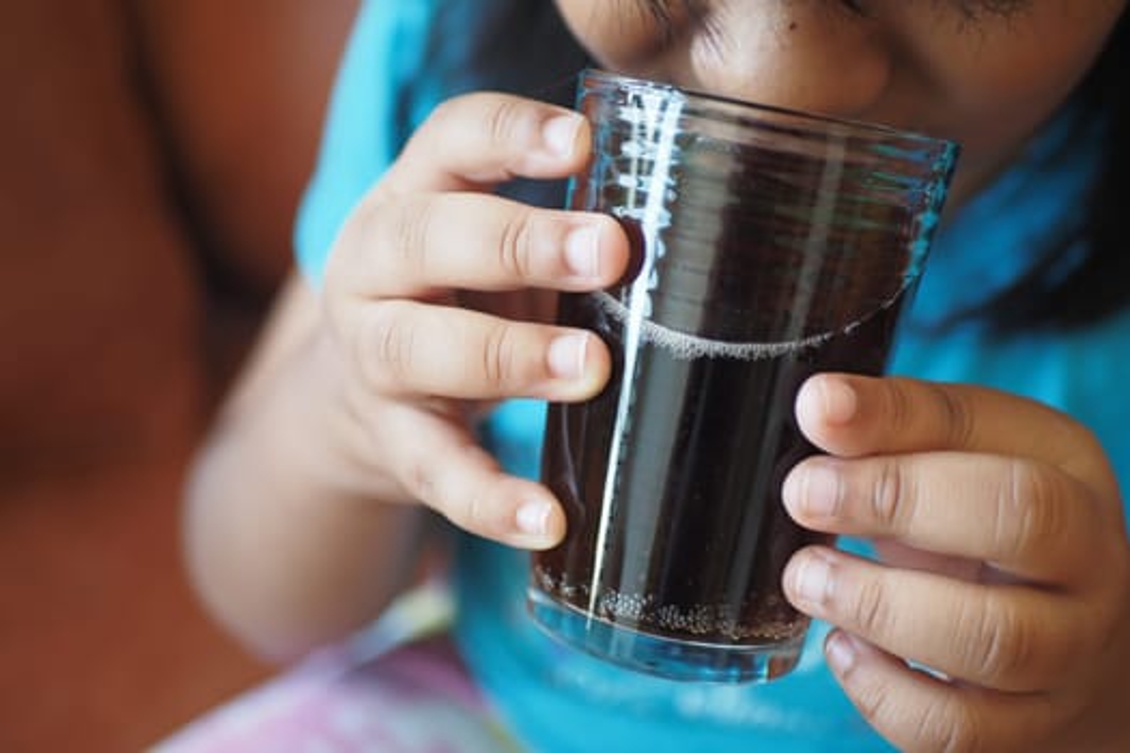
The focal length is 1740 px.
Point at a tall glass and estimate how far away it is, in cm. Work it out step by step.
Location: (719, 364)
Endpoints: (642, 670), (784, 110)
Size in the image = √((784 - 642)² + (670 - 110)²) = 578 px
Real size ≈ 11.4 cm
Depth = focal length · real size / size in the image = 1740 · 11.4 / 578 = 34.3 cm
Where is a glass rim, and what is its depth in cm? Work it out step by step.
Location: (769, 110)
Endpoints: (580, 76), (958, 149)
Size in the image = √((958 - 580)² + (149 - 76)²) = 385 px
Real size ≈ 7.3 cm
Depth = focal length · real size / size in the image = 1740 · 7.3 / 385 = 33.0 cm
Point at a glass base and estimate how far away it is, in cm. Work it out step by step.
Location: (664, 648)
Endpoints: (534, 620), (788, 672)
Size in the image = √((788 - 534)² + (672 - 620)²) = 259 px
Real size ≈ 5.5 cm
Depth = focal length · real size / size in the image = 1740 · 5.5 / 259 = 36.9 cm
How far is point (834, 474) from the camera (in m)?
0.345
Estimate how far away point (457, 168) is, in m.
0.383
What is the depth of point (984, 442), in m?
0.367
